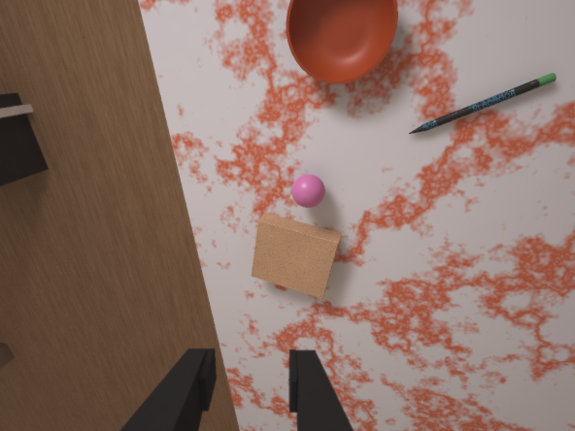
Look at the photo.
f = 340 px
The camera is separated from the bowl at (x=341, y=30) by 13.5 inches.
Seen from the camera, the ball at (x=308, y=190) lies at a depth of 15.3 inches.
Looking through the camera, the box at (x=294, y=254) is about 17.5 inches away.
As the crow flies, the pen at (x=487, y=102) to the ball at (x=308, y=190) is 7.6 inches.
The pen at (x=487, y=102) is at a depth of 13.1 inches.
Point (x=546, y=274) and point (x=126, y=20) differ in depth, and the closer of them is point (x=546, y=274).
